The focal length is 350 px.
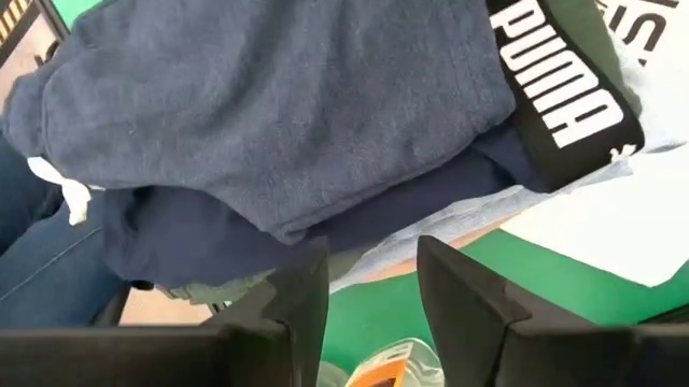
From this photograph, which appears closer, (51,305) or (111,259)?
(111,259)

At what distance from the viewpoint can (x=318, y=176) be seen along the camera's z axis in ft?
0.589

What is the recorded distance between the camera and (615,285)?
23.9cm

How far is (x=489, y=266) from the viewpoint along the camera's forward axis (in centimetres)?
26.8

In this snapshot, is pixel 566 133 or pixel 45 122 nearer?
pixel 566 133

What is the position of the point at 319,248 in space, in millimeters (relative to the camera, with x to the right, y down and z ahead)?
(-6, 14, 91)

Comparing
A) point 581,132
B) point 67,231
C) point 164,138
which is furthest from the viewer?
point 67,231

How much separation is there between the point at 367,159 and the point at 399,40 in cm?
5.7

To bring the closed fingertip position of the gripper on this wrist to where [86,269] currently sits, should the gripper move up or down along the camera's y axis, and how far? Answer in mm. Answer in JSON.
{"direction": "down", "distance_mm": 125}

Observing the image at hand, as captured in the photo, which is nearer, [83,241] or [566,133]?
[566,133]

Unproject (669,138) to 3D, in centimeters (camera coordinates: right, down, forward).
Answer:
(16.6, -2.9, 17.7)

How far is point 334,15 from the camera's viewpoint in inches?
6.60

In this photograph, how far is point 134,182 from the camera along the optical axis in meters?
0.216

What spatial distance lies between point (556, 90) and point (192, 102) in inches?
7.31

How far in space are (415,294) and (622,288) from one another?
0.143 m

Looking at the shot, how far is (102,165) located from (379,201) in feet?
0.581

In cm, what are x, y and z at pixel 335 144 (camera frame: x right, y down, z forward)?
(-0.4, -2.6, 18.1)

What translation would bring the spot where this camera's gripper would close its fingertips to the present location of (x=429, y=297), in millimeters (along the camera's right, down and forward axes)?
(14, 11, -7)

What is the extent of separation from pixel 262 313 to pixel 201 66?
0.184 meters

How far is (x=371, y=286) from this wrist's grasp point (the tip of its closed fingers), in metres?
0.200

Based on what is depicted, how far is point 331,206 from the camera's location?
0.576 feet

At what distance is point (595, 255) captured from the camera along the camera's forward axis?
9.49 inches

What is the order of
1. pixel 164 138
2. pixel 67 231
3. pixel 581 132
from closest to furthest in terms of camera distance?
pixel 581 132
pixel 164 138
pixel 67 231

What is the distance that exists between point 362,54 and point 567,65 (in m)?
0.091

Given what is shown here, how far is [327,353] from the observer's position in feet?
1.046

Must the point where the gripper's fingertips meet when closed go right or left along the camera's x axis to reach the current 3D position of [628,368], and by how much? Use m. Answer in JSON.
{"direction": "right", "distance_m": 0.021}

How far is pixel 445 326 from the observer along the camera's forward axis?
0.091m
